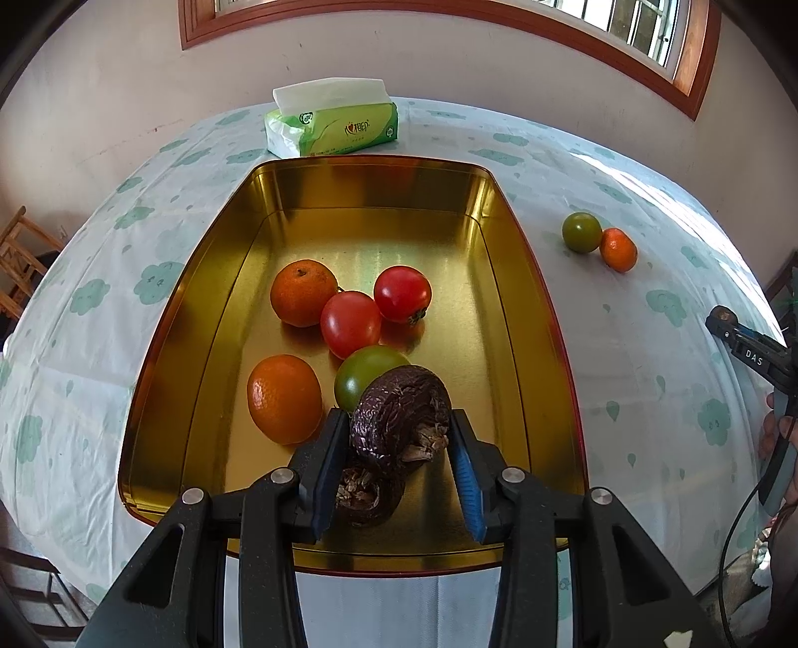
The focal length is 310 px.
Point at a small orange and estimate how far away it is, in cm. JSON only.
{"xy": [284, 390], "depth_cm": 11.8}
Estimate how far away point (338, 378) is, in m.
0.13
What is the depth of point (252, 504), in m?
0.06
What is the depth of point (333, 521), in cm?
11.7
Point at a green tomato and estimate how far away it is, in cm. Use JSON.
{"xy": [367, 363], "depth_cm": 12.4}
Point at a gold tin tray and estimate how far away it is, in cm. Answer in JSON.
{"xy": [361, 215], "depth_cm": 22.8}
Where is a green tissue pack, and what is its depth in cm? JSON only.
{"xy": [325, 115], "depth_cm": 24.5}
